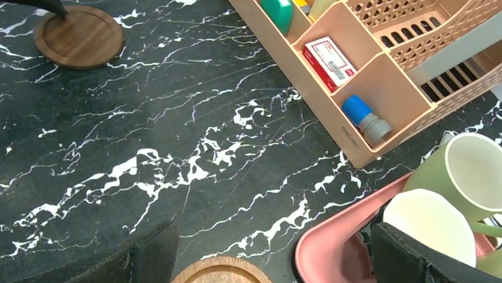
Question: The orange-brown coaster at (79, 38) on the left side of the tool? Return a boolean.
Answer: True

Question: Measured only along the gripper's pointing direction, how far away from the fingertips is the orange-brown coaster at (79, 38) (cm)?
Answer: 29.5cm along the approach axis.

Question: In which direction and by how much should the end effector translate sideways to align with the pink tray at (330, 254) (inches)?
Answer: Approximately 2.0in to the right.

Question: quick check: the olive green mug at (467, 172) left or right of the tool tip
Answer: Right for the olive green mug at (467, 172).

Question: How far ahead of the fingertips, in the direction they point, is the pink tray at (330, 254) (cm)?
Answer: 9.5cm from the fingertips.

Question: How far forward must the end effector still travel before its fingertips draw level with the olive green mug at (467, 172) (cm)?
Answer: Around 15.1cm forward.

